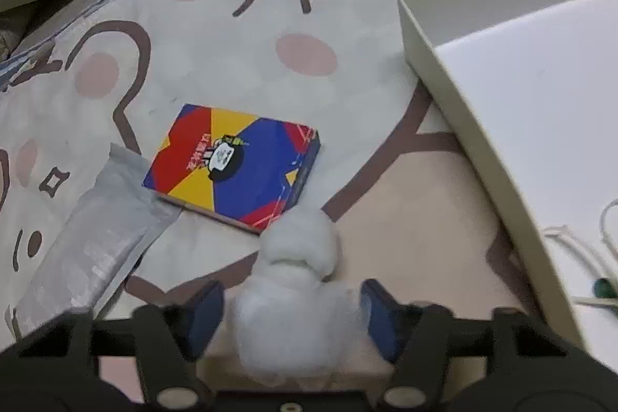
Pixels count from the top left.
Prompt: How far should the jaws open to grab the white cotton wad seen at (x=296, y=322) (centimetres)?
Response: Just about 4.6 cm.

Prompt: Would a 3 cm slot accommodate the colourful little box seen at (x=232, y=167) widthwise? Return a boolean.
Response: false

Prompt: Longest visible extent of the white cotton wad seen at (x=296, y=322) (centimetres)?
Response: Around 6.6 cm long.

Prompt: Identify the one closer to the camera: the white box seen at (x=559, y=59) or the white cotton wad seen at (x=296, y=322).
Response: The white cotton wad is the nearer one.

